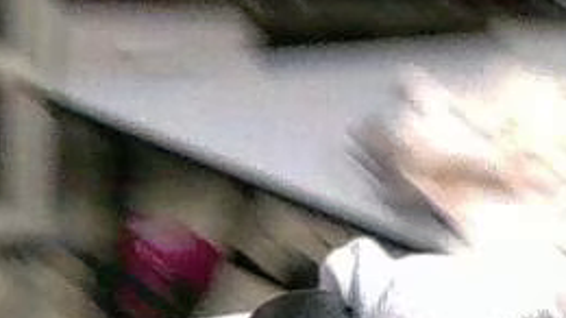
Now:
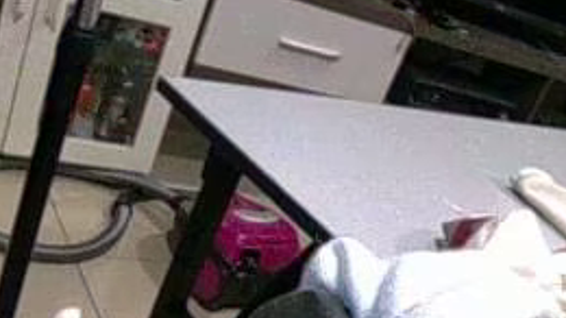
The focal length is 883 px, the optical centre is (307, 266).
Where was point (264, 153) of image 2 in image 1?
[172, 125]
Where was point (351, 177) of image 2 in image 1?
[262, 125]
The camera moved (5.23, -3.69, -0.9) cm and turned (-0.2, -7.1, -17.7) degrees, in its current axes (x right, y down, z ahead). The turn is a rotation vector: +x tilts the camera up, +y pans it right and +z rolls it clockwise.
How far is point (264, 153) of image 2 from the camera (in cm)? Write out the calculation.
In image 1: (172, 125)
Lens distortion: small
Without the rotation = (172, 125) rotated by (0.2, 7.1, 17.7) degrees = (330, 106)
Parallax in x = 330 − 264 = 66 px
Pixels from centre = 330 − 307 = 23 px
Depth = (focal length × move right − pixels from centre × move ahead) ÷ parallax = (883 × 5.23 − 23 × (-0.9)) ÷ 66 = (4618.09 − (-20.7)) ÷ 66 = 4638.79 ÷ 66 = 70.3 cm
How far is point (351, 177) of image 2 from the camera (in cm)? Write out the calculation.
In image 1: (262, 125)
Lens distortion: small
Without the rotation = (262, 125) rotated by (0.2, 7.1, 17.7) degrees = (416, 131)
Parallax in x = 416 − 351 = 65 px
Pixels from centre = 416 − 307 = 109 px
Depth = (focal length × move right − pixels from centre × move ahead) ÷ parallax = (883 × 5.23 − 109 × (-0.9)) ÷ 65 = (4618.09 − (-98.1)) ÷ 65 = 4716.19 ÷ 65 = 72.6 cm
